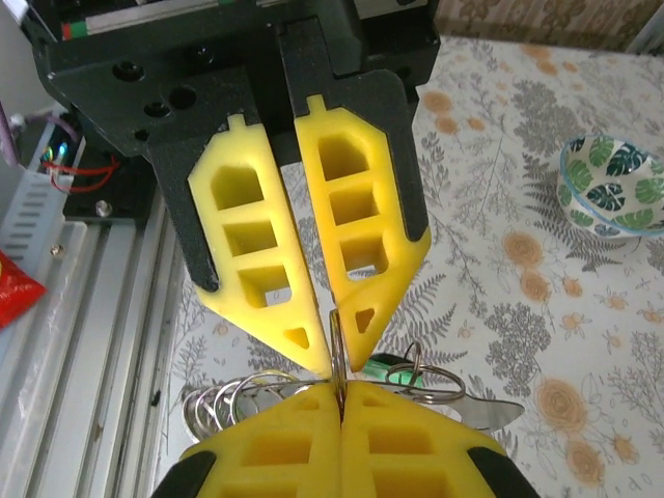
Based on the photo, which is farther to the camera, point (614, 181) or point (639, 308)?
point (614, 181)

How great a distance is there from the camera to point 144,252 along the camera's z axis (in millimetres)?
350

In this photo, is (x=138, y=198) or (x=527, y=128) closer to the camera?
(x=138, y=198)

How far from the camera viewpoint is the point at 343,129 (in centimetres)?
9.0

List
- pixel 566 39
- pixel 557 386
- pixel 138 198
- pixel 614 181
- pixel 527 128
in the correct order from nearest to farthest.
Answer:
pixel 557 386 < pixel 138 198 < pixel 614 181 < pixel 527 128 < pixel 566 39

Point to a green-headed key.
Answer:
[389, 365]

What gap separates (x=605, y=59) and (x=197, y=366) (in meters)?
0.701

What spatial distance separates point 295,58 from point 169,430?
0.278 metres

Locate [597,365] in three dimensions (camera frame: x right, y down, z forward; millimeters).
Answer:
(227, 101, 347)

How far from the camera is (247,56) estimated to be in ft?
0.307

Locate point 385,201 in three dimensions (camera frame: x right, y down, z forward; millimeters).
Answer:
(11, -11, 93)

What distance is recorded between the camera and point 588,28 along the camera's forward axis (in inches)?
26.19

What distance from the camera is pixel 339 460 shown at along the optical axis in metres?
0.061

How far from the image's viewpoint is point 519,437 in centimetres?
30.9

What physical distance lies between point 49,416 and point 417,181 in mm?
313

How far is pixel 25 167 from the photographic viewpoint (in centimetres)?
37.7

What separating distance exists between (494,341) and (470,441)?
1.013 feet

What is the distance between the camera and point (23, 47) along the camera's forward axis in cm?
45.0
